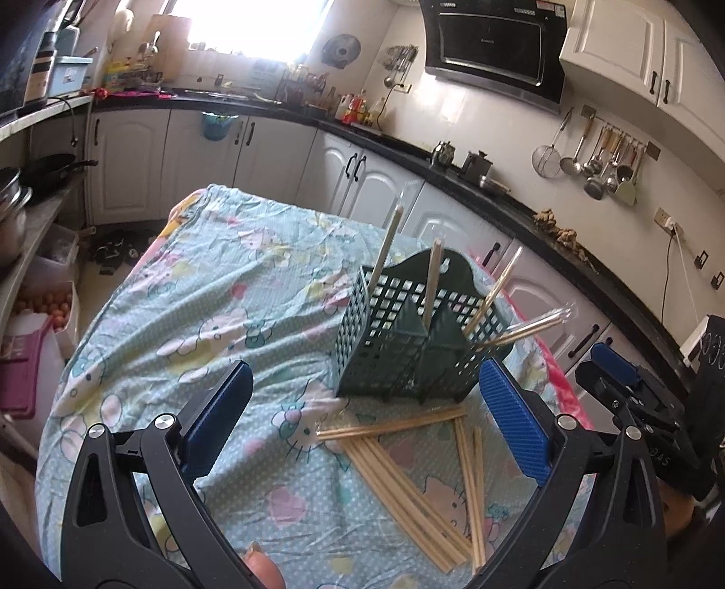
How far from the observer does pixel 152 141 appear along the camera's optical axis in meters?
0.880

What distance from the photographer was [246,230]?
0.474m

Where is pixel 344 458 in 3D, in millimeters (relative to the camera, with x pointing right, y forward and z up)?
(-16, 224, -157)

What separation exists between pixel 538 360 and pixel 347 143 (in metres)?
1.217

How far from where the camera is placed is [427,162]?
45.67 inches

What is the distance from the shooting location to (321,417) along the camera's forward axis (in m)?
0.249

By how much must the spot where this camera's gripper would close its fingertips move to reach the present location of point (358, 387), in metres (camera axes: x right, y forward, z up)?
(-0.003, 0.147, -0.067)

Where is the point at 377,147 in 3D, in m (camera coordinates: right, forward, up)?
(0.063, 1.057, 0.585)

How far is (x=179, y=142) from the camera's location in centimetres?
97.6

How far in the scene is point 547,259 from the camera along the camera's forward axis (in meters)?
0.649

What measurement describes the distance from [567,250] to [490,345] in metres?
0.929

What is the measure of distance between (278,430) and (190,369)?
0.108 metres

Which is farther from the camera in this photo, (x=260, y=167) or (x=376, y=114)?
(x=376, y=114)

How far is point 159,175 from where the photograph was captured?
1.013 metres

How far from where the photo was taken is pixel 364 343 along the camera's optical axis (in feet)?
0.773

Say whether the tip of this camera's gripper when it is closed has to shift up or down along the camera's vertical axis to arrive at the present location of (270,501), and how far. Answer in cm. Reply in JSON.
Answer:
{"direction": "down", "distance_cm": 13.6}

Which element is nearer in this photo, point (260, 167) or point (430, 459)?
point (430, 459)

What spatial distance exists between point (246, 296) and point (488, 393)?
0.322m

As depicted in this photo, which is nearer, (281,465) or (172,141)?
(281,465)

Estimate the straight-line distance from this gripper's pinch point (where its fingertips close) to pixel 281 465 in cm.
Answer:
15.1

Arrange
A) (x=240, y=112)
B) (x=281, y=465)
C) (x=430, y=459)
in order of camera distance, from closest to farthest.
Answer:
(x=281, y=465) < (x=430, y=459) < (x=240, y=112)

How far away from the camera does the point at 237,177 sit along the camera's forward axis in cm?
130.2

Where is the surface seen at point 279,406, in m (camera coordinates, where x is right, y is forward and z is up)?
(-0.079, 0.242, -0.112)

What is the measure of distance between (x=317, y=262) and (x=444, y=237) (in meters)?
0.590

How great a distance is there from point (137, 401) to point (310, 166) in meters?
1.528

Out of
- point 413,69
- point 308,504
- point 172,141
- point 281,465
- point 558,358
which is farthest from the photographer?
point 413,69

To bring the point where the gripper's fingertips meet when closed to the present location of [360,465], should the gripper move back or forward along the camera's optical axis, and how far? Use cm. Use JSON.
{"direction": "forward", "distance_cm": 9.0}
